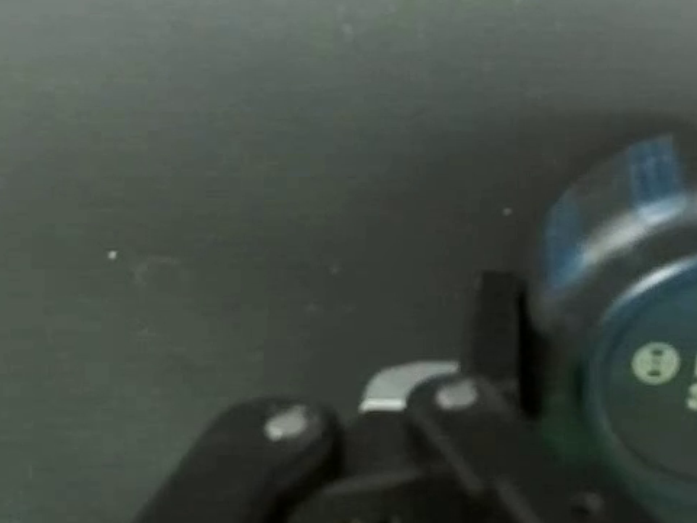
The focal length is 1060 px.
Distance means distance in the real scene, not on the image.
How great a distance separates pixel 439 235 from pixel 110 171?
0.186 ft

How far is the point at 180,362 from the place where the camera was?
0.665ft

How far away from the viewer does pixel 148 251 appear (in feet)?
0.638

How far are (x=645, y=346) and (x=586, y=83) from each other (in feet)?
0.158

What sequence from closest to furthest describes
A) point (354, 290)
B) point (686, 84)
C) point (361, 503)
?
point (361, 503)
point (686, 84)
point (354, 290)

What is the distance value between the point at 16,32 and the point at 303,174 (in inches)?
2.00

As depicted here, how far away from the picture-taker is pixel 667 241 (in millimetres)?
136

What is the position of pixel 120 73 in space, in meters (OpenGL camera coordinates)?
(-0.037, 0.031, -0.182)

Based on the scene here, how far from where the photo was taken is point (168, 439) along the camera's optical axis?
0.210m

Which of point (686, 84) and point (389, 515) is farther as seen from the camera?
point (686, 84)

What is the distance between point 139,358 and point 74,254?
2.2cm

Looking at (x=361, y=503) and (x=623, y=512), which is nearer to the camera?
(x=623, y=512)

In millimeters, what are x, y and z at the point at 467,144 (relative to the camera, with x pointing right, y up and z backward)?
(20, 20, -176)

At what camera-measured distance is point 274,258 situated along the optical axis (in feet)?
0.625

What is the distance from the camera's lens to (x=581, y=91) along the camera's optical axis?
16.8 cm

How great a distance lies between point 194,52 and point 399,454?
8.5 cm

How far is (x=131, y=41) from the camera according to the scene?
0.179 m

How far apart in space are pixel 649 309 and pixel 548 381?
0.018m

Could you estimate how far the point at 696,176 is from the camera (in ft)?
0.458

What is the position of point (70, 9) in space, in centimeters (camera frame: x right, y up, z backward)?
(-4.4, 4.1, -17.9)

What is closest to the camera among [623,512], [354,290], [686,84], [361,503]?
[623,512]

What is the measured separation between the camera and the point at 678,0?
0.523 feet
